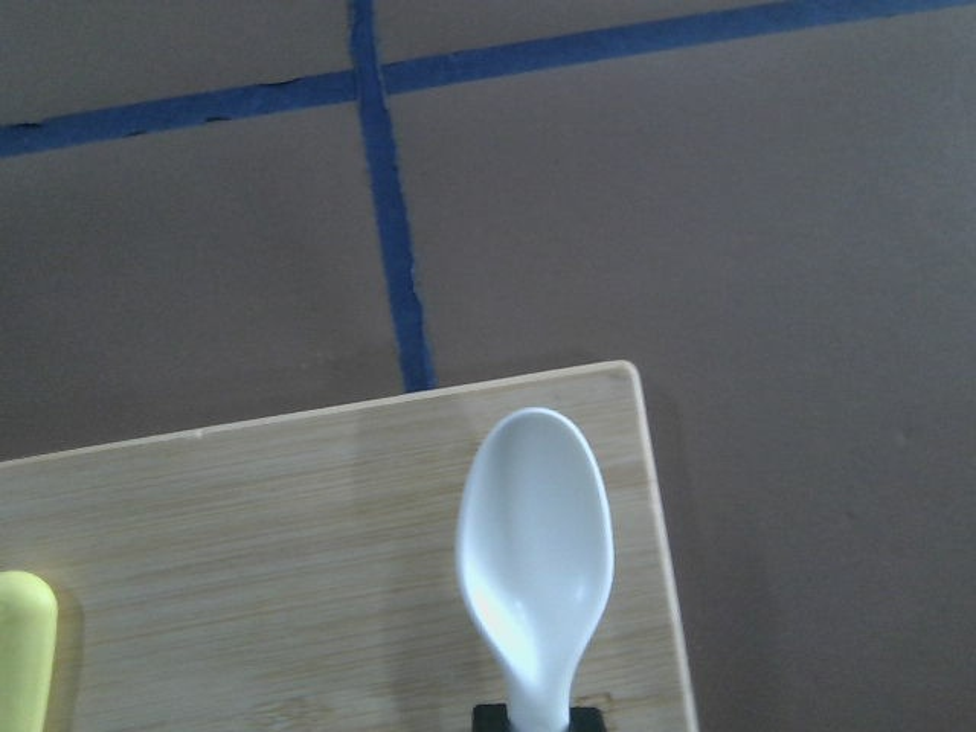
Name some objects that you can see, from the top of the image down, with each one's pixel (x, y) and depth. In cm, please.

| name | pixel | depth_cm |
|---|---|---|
| wooden board | [290, 572] | 19.3 |
| yellow plastic object | [28, 606] | 18.6 |

